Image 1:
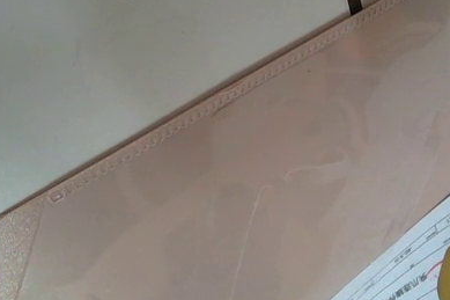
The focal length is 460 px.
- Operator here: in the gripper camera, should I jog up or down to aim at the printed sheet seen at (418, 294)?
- down
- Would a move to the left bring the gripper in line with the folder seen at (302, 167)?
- no
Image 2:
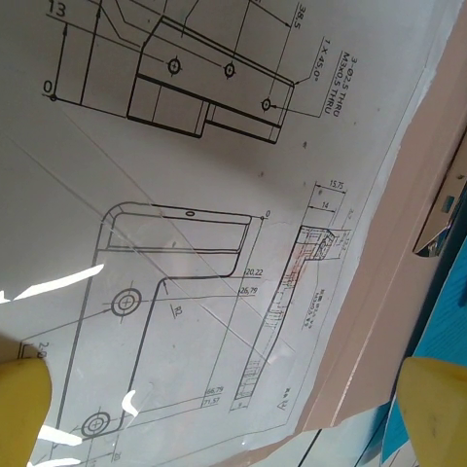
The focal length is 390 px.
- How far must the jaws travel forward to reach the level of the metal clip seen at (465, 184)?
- about 9.9 centimetres
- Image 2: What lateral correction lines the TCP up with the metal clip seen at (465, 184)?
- right by 11.3 centimetres
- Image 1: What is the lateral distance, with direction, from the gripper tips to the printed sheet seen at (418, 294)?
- right by 9.4 centimetres
